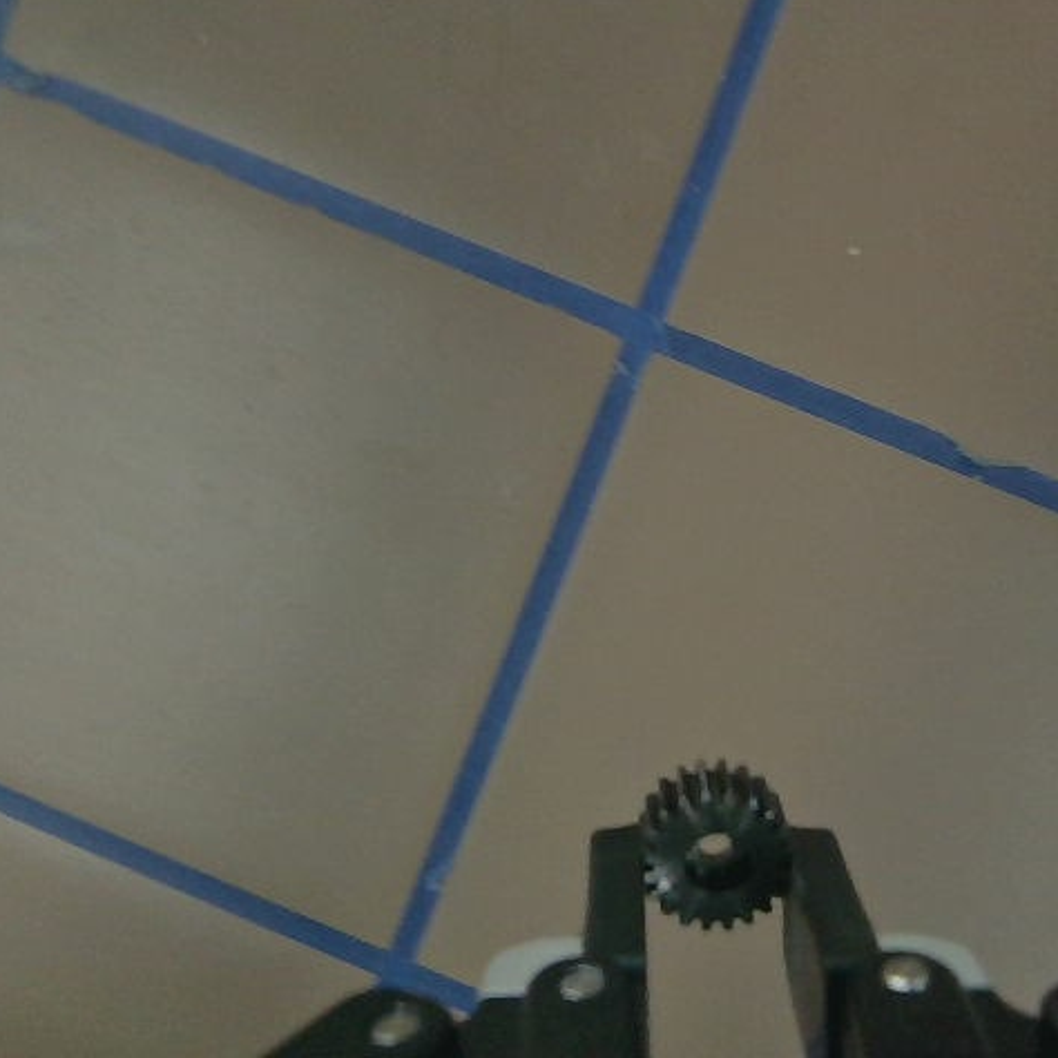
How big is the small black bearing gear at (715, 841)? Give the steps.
Physical size ≈ 2.1 cm
Endpoints: (710, 769), (722, 923)
Size in pixels = sqrt((722 - 710)^2 + (923 - 769)^2) = 154 px
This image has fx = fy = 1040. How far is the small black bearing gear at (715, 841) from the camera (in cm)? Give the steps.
Distance = focal length * physical size / size in pixels = 1040 * 2.1 / 154 = 14.2 cm
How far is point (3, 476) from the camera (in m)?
0.364
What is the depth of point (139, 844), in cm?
37.6
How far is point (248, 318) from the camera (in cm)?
35.0
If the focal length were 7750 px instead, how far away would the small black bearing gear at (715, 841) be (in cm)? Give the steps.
Distance = focal length * physical size / size in pixels = 7750 * 2.1 / 154 = 105.7 cm
